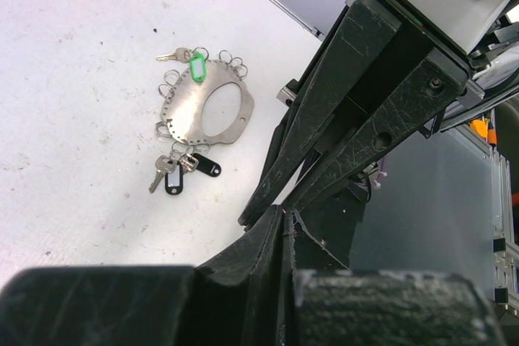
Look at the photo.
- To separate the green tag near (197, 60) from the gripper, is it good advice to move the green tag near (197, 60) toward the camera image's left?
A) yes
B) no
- A
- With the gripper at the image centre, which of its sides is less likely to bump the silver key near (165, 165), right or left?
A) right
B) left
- A
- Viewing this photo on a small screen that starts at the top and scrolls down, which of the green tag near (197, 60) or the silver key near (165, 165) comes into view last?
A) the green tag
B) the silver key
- B
